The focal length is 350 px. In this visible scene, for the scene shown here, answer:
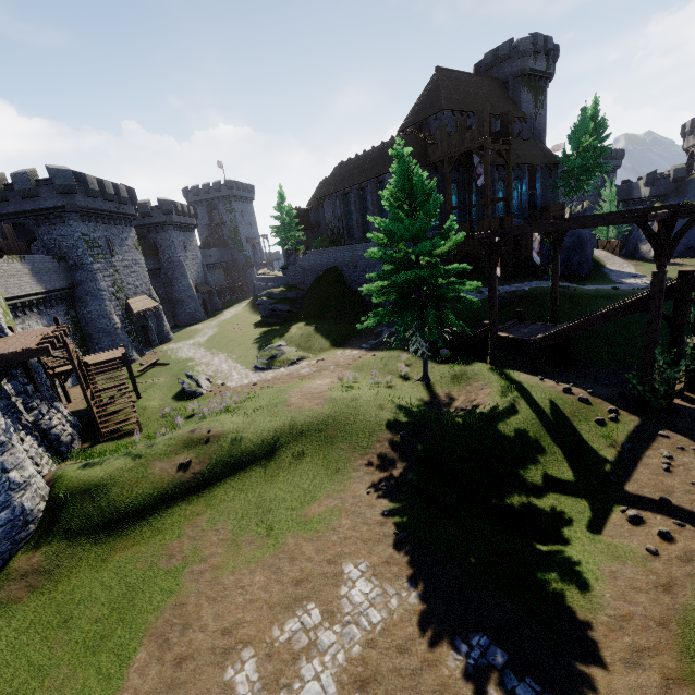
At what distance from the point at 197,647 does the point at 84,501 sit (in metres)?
7.07

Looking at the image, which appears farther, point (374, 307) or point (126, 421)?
point (374, 307)

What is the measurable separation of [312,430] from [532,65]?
5278 cm

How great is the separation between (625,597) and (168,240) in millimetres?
55747

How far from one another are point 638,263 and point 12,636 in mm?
61684

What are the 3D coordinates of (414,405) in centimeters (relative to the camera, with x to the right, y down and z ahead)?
(303, 264, 1576)

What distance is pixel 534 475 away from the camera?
11.0m

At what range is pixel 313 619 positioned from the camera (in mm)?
7812

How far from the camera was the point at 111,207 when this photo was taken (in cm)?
3425

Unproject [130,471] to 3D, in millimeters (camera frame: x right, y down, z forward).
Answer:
(-8102, 4609, 12991)

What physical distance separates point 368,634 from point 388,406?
9186 millimetres

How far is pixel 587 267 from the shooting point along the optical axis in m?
43.6

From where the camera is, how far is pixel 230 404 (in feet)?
60.1

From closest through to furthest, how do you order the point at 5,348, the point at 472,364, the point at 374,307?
the point at 5,348 < the point at 472,364 < the point at 374,307

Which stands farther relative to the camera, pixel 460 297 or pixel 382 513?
pixel 460 297

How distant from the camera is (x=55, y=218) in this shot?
29.4 metres

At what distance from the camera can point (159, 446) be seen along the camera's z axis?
14.4m

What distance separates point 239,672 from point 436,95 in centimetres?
4722

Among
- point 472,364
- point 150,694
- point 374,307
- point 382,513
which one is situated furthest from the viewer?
point 374,307

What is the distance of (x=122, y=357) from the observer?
22076 millimetres

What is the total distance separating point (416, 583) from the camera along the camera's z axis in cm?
824

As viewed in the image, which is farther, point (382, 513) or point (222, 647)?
point (382, 513)

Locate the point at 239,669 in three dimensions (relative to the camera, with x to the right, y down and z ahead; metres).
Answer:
(-2.18, 6.48, 7.01)
